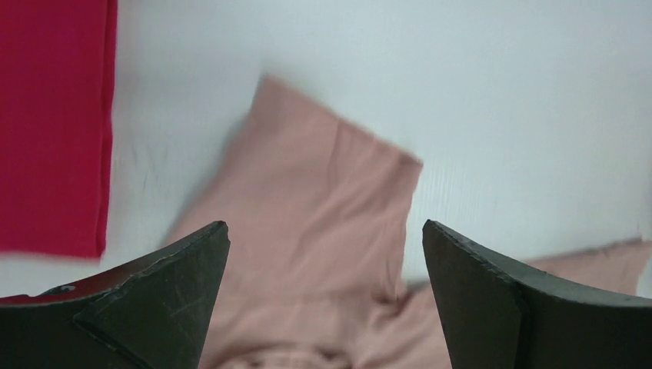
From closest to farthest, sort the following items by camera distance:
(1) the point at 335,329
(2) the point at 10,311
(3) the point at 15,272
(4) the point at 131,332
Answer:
(2) the point at 10,311 < (4) the point at 131,332 < (3) the point at 15,272 < (1) the point at 335,329

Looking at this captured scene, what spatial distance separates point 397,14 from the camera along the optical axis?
0.898ft

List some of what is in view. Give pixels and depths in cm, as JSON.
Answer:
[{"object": "pink sleeve", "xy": [323, 191], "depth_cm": 28.7}, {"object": "crimson t-shirt", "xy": [51, 123], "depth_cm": 21.0}]

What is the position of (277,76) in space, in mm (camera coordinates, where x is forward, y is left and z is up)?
(257, 41, 85)

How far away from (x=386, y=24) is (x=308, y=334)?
0.287m

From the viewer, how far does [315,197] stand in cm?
28.7

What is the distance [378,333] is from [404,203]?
0.136 m

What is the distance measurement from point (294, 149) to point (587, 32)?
0.328 metres

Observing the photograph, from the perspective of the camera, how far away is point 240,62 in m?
0.248

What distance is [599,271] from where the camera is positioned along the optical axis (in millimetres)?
397

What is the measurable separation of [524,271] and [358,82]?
0.220 meters

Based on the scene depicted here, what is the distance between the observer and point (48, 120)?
0.687 ft

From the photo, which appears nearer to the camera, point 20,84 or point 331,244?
point 20,84

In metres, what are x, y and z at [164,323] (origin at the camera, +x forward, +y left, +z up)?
(0.090, 0.046, -0.038)

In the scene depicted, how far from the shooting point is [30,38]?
0.651 ft

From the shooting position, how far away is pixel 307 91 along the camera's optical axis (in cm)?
26.6

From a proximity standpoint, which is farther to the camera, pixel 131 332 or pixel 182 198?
pixel 182 198

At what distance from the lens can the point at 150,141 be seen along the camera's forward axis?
0.241 m
